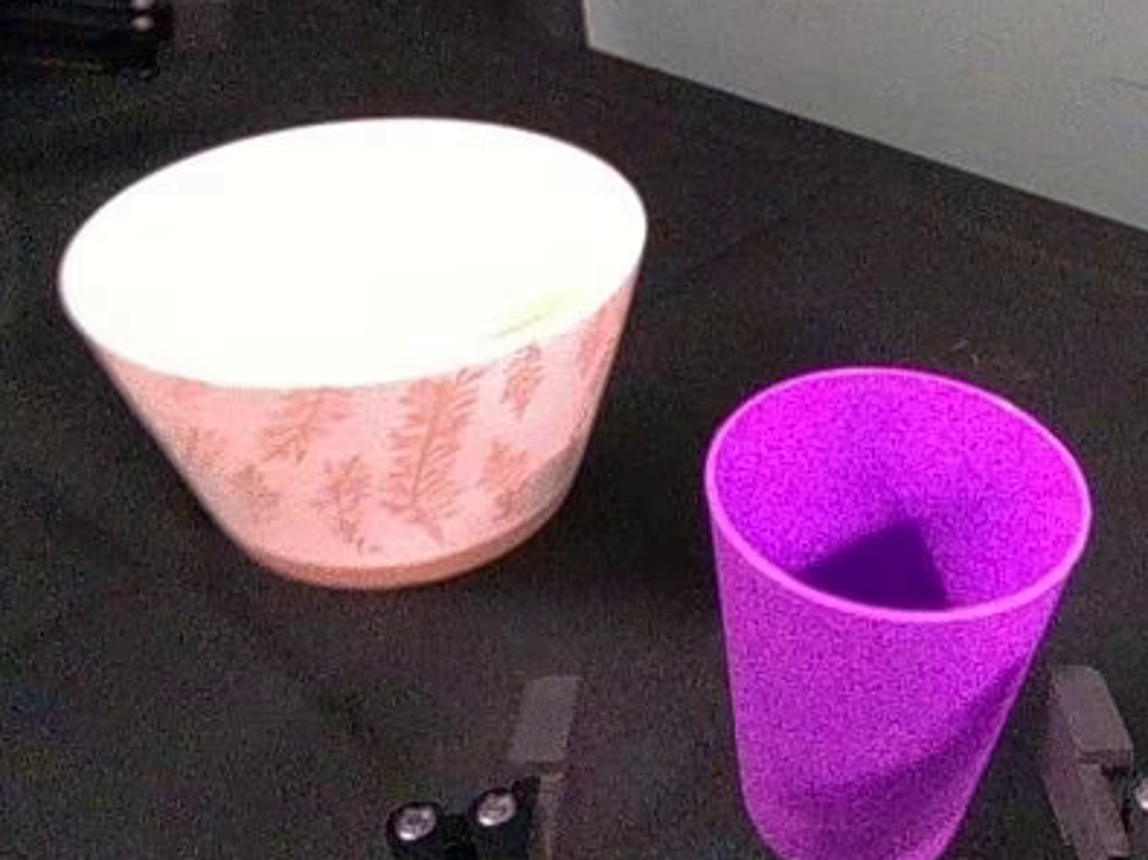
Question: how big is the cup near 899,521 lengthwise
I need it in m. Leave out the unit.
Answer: 0.093

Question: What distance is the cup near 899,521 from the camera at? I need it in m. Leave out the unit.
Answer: 0.229

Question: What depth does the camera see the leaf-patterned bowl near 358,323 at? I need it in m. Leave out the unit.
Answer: 0.339

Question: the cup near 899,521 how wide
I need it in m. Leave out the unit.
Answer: 0.053

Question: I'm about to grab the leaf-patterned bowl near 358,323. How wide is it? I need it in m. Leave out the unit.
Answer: 0.111

